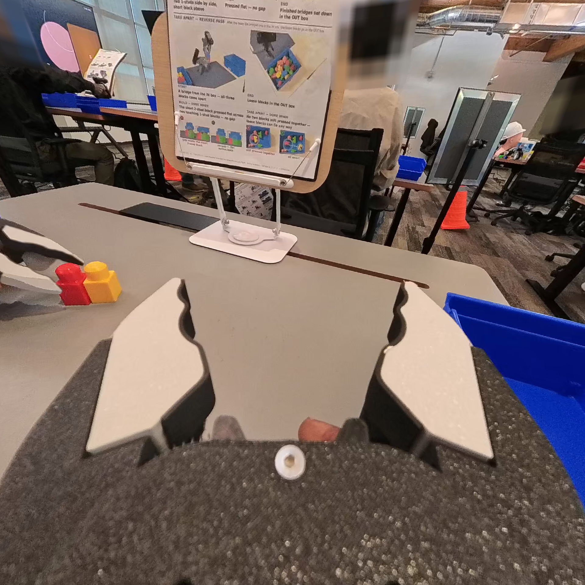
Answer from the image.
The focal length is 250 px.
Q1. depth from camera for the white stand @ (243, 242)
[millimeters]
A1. 571 mm

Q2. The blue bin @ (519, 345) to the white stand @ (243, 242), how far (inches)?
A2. 20.1 in

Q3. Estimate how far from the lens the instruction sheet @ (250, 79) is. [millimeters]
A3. 412 mm

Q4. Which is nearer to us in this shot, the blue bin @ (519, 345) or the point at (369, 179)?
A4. The blue bin @ (519, 345)

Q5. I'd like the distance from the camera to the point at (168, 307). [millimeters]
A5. 97 mm

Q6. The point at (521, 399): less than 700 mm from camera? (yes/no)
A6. Yes

